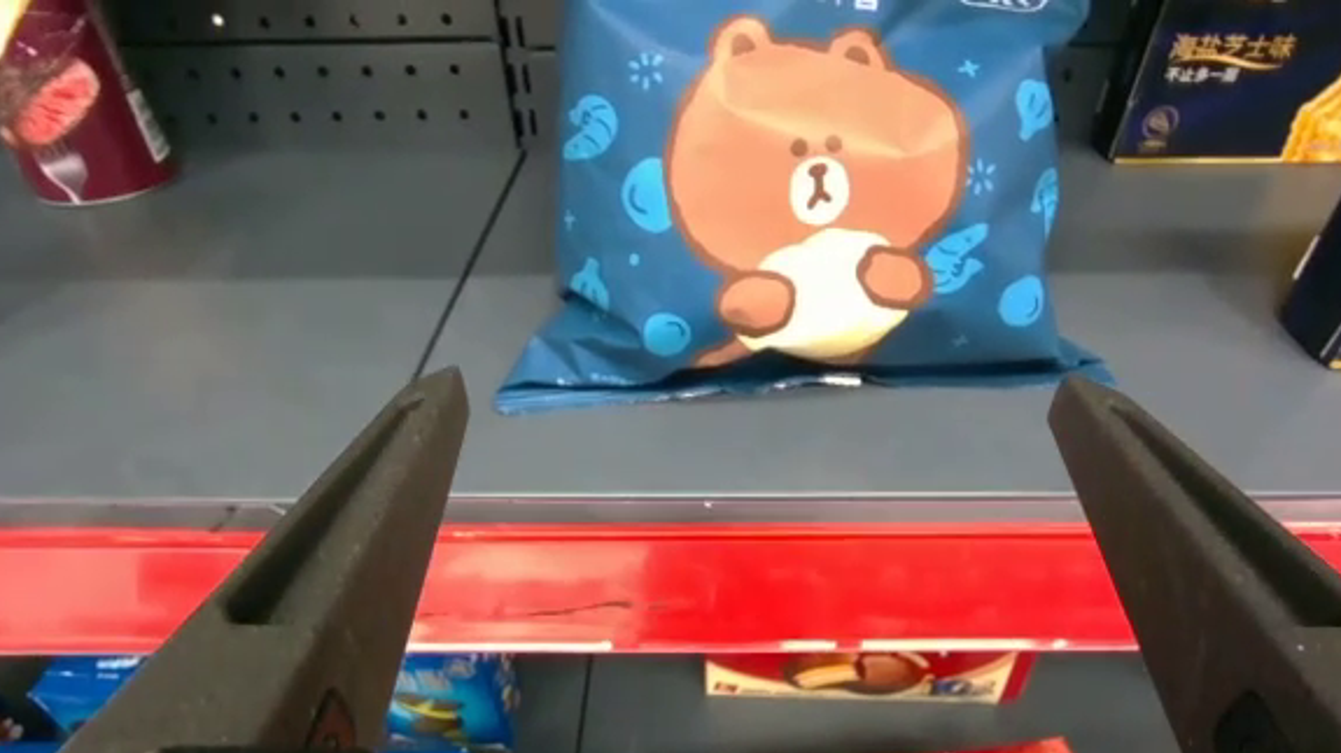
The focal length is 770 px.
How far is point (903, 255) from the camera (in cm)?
23.0
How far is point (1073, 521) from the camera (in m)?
0.224
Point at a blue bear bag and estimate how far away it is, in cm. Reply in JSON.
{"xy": [810, 183], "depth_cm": 22.0}
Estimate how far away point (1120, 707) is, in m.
0.612
